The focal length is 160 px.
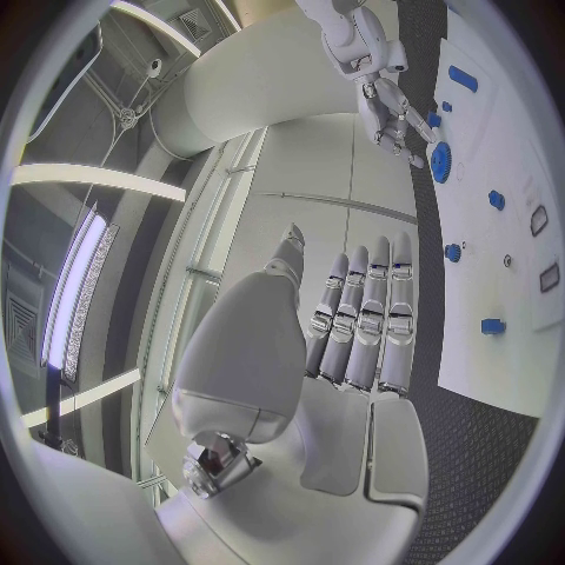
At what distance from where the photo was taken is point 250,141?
2.015 metres

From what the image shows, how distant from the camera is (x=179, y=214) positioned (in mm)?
1718

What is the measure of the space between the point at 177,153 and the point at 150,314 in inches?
68.98

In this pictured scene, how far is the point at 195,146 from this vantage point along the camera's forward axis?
151.9cm

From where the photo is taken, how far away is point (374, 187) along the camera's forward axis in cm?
102.2

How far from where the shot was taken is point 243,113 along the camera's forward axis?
3.639 ft

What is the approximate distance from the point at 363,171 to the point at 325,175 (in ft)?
1.024

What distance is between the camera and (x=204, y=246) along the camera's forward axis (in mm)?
1865

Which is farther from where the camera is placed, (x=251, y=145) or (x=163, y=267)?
(x=251, y=145)

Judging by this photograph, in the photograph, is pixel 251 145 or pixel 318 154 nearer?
pixel 318 154

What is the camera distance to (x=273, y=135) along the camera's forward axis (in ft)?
4.656

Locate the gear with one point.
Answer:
[440, 163]

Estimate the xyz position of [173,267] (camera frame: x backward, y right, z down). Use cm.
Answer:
(-173.9, -142.5, -18.0)

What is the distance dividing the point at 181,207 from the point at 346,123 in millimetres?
2086

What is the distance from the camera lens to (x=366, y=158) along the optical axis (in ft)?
3.559

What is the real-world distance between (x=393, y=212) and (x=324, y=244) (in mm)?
559

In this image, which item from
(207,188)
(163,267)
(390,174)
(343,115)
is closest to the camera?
(390,174)

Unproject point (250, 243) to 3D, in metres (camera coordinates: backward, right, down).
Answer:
(-1.222, -0.279, -0.267)
